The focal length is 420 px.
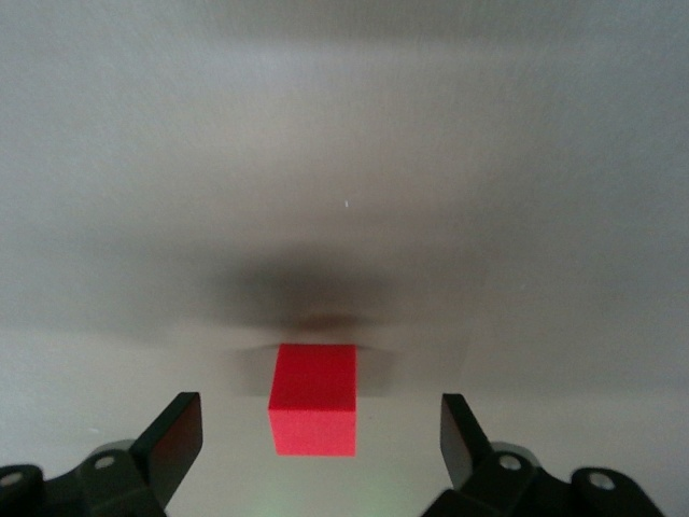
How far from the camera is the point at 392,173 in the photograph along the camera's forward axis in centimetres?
13.8

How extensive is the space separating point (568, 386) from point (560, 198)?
110 mm

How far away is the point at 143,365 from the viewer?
203mm

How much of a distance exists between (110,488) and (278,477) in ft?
0.648

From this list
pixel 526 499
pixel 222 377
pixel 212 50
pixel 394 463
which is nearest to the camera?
pixel 526 499

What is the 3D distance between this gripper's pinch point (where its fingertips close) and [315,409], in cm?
0.9

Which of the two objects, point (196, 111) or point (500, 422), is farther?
point (500, 422)

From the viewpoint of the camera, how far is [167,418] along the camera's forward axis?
12.9cm

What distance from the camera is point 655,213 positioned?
144 mm

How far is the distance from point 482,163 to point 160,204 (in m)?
0.111

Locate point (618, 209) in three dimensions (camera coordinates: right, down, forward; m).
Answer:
(0.094, -0.019, 0.143)

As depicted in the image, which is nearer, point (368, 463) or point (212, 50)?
point (212, 50)

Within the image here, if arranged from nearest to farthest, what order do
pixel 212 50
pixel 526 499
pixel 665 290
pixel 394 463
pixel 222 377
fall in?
pixel 526 499 → pixel 212 50 → pixel 665 290 → pixel 222 377 → pixel 394 463

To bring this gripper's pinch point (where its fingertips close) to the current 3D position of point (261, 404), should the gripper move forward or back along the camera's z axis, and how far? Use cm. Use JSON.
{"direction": "forward", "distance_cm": 5.7}

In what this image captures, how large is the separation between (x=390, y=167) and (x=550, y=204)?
57 mm

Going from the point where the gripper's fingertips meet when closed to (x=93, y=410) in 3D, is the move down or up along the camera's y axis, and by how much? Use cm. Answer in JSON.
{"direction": "down", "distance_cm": 2.0}

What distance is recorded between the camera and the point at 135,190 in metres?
0.144

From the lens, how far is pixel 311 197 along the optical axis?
0.144 meters

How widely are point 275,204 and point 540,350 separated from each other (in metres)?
0.135

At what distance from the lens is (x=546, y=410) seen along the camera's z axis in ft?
0.712

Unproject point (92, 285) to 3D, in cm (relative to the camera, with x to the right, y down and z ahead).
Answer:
(-10.6, 0.9, 17.2)

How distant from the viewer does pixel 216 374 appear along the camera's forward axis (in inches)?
8.13

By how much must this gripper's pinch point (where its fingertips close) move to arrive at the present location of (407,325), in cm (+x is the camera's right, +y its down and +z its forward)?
(3.6, -3.5, 1.8)

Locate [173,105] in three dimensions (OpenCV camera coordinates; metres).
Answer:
(-0.053, -0.048, 0.126)

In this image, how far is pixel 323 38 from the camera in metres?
0.113

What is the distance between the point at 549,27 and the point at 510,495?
0.384 feet

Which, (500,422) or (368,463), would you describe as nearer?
(500,422)
